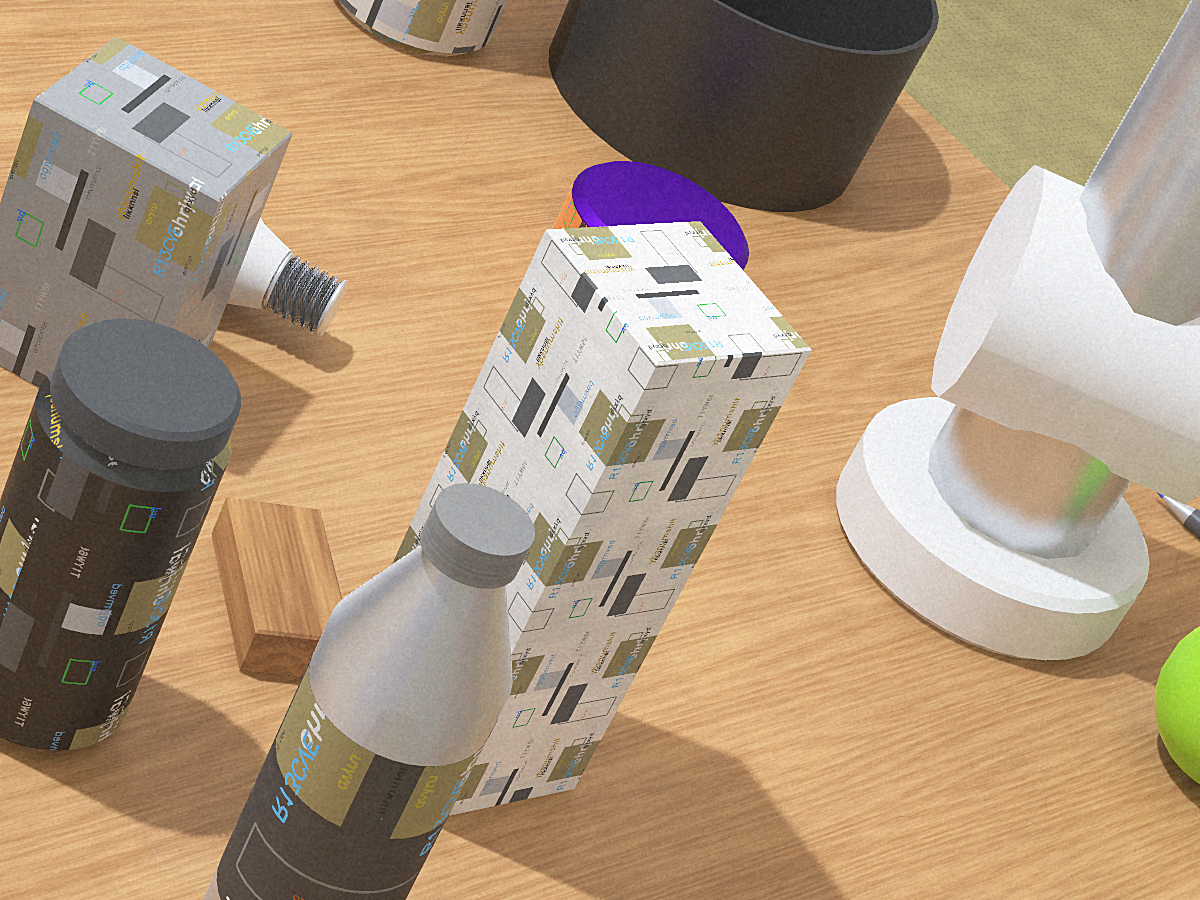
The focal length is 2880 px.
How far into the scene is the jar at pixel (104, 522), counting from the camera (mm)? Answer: 868 mm
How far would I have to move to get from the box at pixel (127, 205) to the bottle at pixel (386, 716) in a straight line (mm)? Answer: 277 mm
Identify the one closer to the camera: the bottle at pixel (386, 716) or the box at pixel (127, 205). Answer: The bottle
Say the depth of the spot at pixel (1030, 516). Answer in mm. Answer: 1167 mm
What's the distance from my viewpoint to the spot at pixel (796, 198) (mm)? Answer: 1392 mm
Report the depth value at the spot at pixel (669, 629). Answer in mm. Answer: 1108 mm
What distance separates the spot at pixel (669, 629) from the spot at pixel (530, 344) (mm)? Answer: 230 mm
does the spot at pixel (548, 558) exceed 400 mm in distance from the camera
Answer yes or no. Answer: Yes
